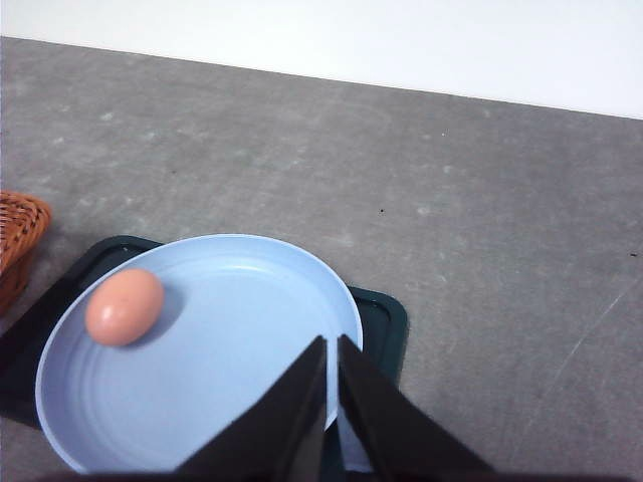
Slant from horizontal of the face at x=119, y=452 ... 26 degrees
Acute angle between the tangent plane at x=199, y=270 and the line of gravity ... 56 degrees
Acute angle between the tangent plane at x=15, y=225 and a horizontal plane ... 13 degrees
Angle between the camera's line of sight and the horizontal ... 42 degrees
